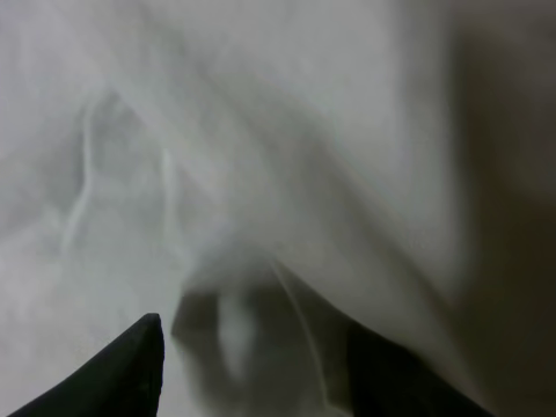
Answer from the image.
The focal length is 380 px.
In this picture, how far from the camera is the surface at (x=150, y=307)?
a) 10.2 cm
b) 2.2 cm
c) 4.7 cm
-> a) 10.2 cm
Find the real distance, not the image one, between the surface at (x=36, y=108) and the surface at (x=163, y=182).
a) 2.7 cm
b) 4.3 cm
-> b) 4.3 cm
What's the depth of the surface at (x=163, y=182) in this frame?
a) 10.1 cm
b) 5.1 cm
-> a) 10.1 cm
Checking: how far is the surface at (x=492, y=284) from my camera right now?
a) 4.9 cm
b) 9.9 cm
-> b) 9.9 cm
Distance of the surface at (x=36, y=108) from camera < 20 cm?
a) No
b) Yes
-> b) Yes
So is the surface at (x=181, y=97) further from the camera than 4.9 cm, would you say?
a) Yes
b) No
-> a) Yes
